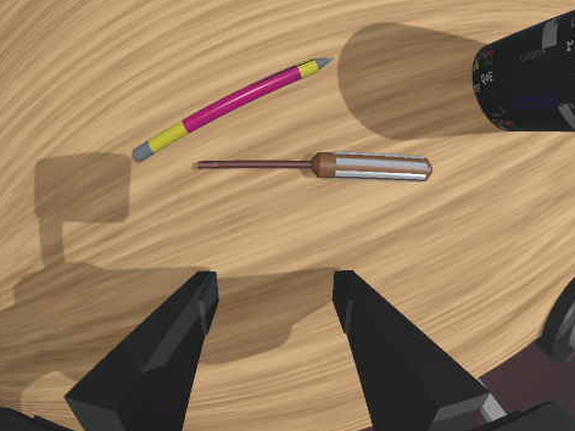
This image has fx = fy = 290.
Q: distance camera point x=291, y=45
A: 124 millimeters
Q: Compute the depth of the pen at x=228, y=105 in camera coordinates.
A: 123 millimeters
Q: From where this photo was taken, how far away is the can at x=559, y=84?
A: 68 millimeters
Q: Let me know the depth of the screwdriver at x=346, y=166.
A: 125 millimeters
